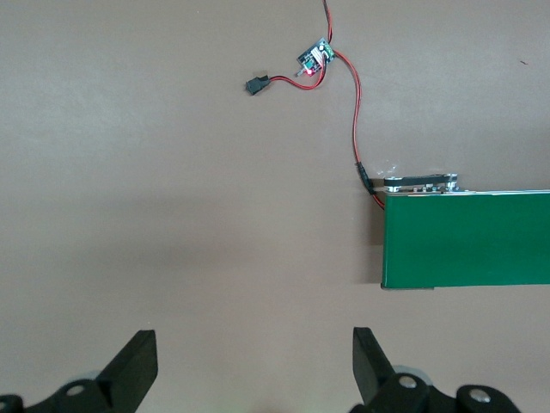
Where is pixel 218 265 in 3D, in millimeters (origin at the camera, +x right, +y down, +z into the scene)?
(-106, 99, 597)

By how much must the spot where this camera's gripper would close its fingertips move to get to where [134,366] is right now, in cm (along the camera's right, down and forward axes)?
(-4.5, -0.2, -3.7)

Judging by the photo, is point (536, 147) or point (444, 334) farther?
point (444, 334)

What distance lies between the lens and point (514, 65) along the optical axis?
20.48 inches

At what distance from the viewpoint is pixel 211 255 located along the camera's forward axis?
0.594 meters

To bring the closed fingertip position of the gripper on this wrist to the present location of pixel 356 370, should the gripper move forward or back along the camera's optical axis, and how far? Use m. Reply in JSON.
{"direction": "back", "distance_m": 0.023}

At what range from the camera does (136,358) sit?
0.423 feet

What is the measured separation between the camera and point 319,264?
0.595 m

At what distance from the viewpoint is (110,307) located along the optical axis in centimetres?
61.7

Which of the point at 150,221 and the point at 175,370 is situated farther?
the point at 175,370

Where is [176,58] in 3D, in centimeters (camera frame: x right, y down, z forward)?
(-16.0, -24.1, 52.5)

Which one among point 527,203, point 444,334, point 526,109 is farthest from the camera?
point 444,334

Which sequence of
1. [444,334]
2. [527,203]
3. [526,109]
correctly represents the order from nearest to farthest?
[527,203] → [526,109] → [444,334]

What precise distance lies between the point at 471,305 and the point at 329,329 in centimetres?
26.4

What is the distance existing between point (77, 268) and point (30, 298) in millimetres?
114

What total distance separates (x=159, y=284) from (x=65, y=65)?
39.5 cm

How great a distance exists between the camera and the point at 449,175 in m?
0.523

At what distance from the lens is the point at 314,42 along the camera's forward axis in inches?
20.39

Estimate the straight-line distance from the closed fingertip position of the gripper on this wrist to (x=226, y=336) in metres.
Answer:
0.503

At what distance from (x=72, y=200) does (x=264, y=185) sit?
33.6cm

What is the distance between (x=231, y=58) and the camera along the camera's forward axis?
524 mm

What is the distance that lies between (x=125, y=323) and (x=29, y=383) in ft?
0.793

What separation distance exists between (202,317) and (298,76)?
1.495ft

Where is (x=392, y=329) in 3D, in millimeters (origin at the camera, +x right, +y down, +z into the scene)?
(214, 223, 619)

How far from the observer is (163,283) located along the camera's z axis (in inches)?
23.85

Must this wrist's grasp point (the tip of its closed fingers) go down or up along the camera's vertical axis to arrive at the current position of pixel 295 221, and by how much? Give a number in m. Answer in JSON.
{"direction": "up", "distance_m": 0.043}
